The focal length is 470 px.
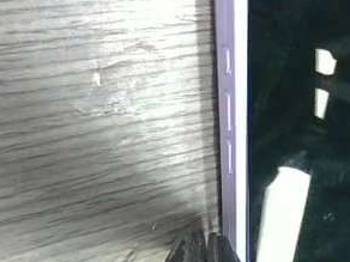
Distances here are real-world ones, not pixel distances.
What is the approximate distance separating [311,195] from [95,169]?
0.07 meters

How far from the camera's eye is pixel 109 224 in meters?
0.13

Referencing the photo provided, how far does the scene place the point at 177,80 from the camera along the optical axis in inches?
4.90

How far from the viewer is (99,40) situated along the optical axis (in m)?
0.11

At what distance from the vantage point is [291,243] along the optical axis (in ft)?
0.52

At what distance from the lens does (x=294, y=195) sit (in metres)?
0.15

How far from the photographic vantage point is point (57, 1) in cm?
10.4

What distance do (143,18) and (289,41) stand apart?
39mm

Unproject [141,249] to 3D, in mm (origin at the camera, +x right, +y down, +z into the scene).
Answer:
(-10, 36, 142)

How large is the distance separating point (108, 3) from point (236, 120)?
0.04m

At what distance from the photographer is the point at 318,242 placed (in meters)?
0.17

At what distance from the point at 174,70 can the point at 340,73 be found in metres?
0.05

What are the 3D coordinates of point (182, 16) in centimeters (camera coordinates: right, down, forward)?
(0.2, -2.8, 11.8)

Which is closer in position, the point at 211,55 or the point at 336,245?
the point at 211,55

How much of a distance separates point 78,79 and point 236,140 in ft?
0.15

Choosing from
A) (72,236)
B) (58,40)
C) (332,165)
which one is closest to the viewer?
(58,40)

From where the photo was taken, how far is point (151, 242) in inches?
5.62

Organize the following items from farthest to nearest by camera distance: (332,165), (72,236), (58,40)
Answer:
(332,165), (72,236), (58,40)

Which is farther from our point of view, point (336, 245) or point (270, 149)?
point (336, 245)

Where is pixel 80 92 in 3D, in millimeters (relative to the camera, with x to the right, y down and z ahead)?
(-22, -9, 114)

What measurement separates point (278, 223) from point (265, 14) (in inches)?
2.70

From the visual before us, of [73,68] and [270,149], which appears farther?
[270,149]

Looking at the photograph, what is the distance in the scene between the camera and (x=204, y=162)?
14.0 cm
